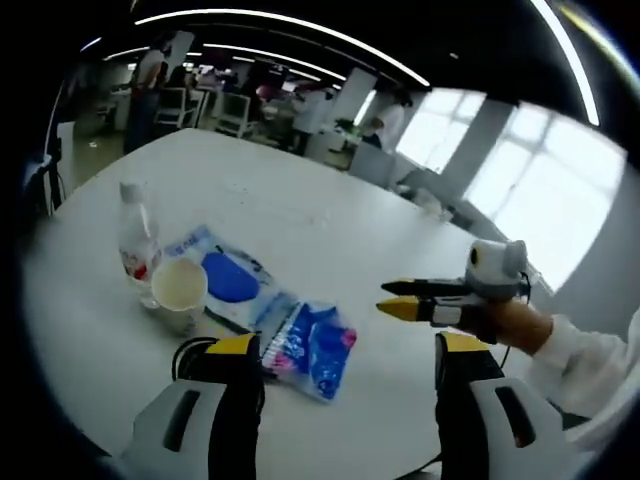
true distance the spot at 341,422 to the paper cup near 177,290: 25.5 cm
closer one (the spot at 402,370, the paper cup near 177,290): The paper cup near 177,290
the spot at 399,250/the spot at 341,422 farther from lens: The spot at 399,250
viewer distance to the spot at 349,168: 192.4 cm
